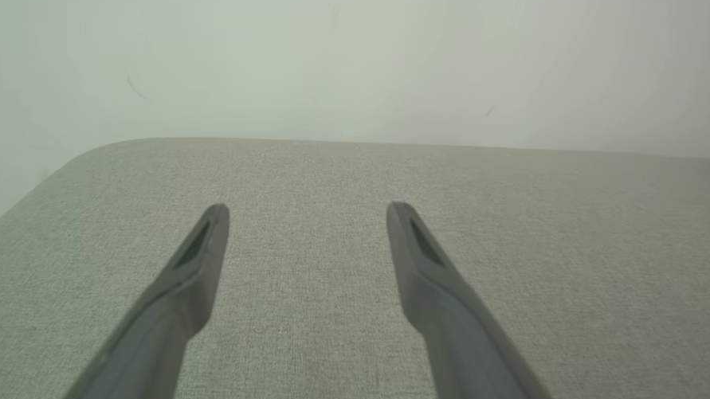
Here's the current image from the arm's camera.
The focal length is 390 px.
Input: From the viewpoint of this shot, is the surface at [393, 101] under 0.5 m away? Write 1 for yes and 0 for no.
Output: 0
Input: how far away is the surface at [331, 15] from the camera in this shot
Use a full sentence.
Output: The distance between the lens and the surface at [331, 15] is 0.574 m.
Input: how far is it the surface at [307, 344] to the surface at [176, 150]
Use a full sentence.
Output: Between the surface at [307, 344] and the surface at [176, 150], the distance is 0.321 m.
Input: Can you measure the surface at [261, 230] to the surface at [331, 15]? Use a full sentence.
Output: The actual distance between the surface at [261, 230] and the surface at [331, 15] is close to 0.405 m.
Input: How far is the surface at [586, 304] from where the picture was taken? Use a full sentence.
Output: The camera's distance to the surface at [586, 304] comes out to 0.272 m.
